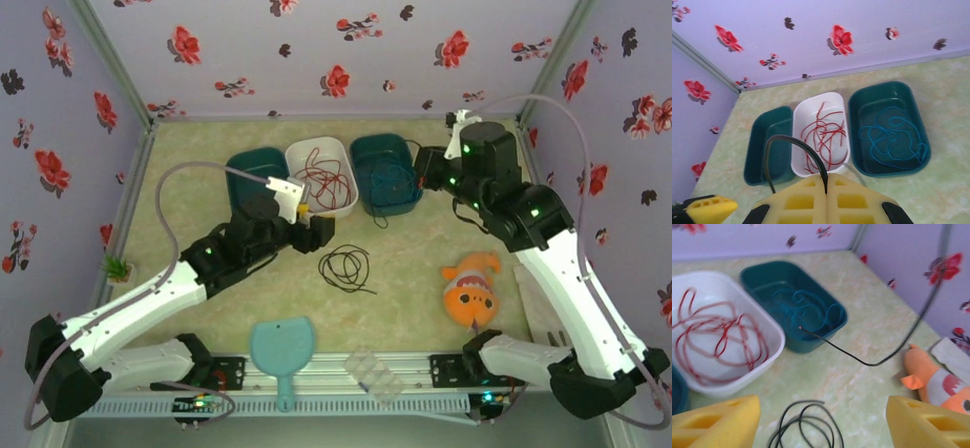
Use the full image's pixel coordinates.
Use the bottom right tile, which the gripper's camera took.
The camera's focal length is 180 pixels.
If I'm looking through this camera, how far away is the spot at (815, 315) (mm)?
471 millimeters

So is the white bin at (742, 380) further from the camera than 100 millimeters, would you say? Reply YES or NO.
YES

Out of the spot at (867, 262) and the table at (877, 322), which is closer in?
the table at (877, 322)

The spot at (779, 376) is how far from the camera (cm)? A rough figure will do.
35 centimeters

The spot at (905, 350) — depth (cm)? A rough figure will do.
50 centimeters

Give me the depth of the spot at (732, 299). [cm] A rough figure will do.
40 centimeters

